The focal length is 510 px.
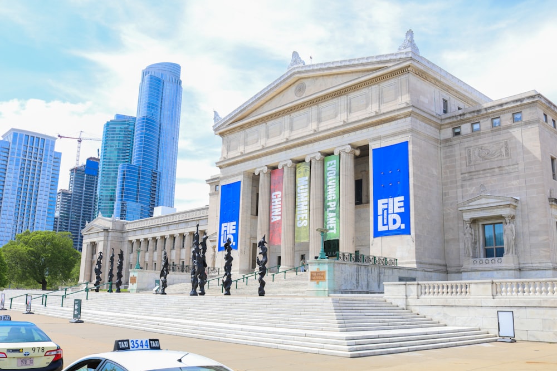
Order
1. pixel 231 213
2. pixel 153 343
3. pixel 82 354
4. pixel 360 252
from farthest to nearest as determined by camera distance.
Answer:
pixel 231 213 → pixel 360 252 → pixel 82 354 → pixel 153 343

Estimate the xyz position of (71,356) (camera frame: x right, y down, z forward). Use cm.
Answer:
(-621, 512, 1519)

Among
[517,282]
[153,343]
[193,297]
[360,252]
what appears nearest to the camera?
[153,343]

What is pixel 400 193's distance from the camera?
39062mm

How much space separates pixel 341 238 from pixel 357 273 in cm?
962

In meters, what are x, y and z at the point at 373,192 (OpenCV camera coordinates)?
(7.71, 0.59, 41.19)

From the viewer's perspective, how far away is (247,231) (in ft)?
173

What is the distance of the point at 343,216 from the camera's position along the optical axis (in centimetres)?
4288

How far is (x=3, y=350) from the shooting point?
33.4 ft

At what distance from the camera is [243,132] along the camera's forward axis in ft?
181

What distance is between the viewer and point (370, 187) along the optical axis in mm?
41938

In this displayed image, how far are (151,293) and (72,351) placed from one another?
2548 centimetres

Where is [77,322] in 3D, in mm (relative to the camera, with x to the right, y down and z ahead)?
(-11689, 8009, 29516)

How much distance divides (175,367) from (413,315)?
21198mm

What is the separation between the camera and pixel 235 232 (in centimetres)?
5300

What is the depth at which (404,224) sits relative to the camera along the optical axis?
38.3m

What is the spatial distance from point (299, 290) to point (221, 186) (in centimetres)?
2373

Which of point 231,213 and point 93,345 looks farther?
point 231,213

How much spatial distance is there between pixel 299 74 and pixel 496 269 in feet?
82.4

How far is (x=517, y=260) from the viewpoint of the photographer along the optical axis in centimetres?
3550

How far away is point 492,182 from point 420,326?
742 inches

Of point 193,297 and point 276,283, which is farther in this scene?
point 276,283

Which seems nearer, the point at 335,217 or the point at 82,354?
the point at 82,354
